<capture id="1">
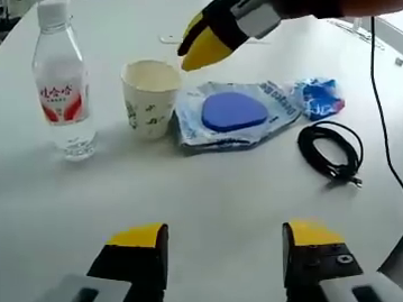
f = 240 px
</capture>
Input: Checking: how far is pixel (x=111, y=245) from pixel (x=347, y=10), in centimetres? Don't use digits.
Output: twenty-four centimetres
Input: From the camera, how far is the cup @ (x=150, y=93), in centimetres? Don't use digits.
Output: twenty-four centimetres
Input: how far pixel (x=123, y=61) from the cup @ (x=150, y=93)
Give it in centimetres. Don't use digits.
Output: twenty-four centimetres
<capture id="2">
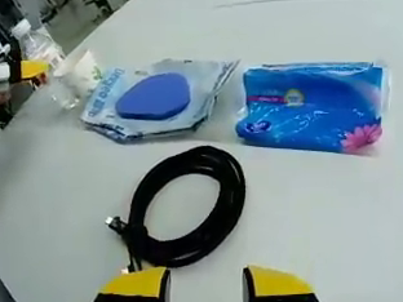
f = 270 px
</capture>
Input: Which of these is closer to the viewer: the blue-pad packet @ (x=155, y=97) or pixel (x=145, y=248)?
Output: pixel (x=145, y=248)
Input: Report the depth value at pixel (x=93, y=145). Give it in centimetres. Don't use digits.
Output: thirty-three centimetres
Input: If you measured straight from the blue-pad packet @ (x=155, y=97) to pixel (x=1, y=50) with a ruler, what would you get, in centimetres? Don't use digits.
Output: forty-eight centimetres
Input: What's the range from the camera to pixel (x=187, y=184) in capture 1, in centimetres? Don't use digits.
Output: twenty-six centimetres
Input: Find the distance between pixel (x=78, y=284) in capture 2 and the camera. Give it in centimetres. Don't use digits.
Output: twenty-one centimetres
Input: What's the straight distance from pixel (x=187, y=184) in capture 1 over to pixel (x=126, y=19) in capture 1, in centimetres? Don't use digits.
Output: fifty-seven centimetres
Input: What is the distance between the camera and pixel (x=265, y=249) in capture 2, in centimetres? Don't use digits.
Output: seventeen centimetres
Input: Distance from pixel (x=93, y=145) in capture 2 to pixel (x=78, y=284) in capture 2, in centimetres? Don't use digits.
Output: eighteen centimetres
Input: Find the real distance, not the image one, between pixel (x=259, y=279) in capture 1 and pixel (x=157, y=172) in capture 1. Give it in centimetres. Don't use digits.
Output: sixteen centimetres
